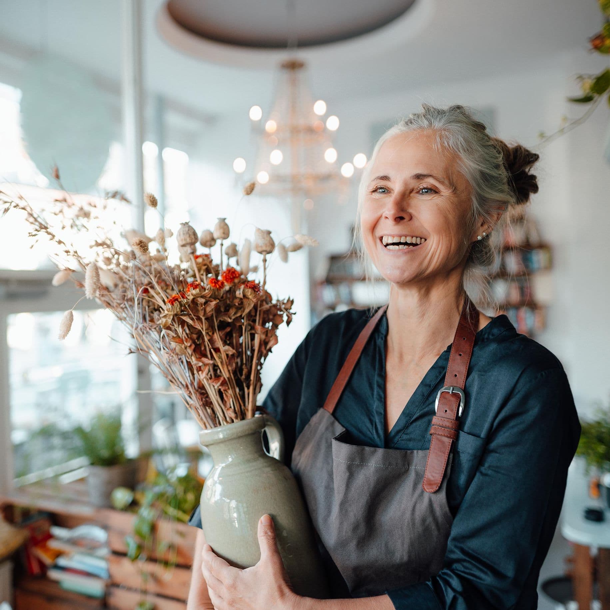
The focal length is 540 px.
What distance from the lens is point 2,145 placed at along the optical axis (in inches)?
96.8

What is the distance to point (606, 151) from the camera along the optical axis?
7.73ft

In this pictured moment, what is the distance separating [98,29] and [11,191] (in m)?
1.84

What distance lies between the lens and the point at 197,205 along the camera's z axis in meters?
6.17

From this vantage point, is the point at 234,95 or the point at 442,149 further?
the point at 234,95

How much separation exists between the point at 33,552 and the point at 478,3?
3.91 m

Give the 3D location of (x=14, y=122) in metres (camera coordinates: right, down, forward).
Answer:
(-1.33, -0.83, 2.48)

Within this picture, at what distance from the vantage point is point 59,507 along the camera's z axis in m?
2.21

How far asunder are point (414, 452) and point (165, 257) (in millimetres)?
579

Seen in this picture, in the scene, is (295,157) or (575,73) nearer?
(295,157)

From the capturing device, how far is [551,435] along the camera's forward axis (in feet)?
2.97

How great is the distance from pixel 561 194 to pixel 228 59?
3108mm

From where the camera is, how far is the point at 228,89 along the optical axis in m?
5.24

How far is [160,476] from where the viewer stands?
205 centimetres

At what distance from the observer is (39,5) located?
10.5ft

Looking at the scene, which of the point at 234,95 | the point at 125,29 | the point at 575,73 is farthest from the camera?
the point at 234,95

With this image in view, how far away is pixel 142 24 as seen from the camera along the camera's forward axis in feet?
9.75

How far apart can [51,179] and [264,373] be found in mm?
3690

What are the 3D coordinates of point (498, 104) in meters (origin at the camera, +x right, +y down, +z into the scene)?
(1.80, -1.87, 5.08)

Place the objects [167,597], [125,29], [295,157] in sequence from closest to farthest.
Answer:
[167,597]
[125,29]
[295,157]

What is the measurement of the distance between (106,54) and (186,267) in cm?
339

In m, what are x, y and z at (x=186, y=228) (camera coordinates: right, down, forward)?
(-0.20, -0.13, 0.93)

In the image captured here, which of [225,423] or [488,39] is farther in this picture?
[488,39]
